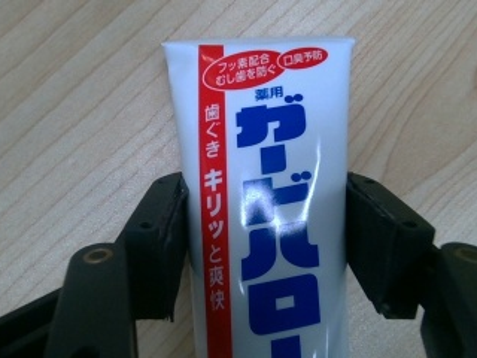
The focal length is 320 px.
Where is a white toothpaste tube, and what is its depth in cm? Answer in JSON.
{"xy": [260, 88], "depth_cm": 9.2}
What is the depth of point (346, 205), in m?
0.083
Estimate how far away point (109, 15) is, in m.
0.111
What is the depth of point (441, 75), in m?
0.115
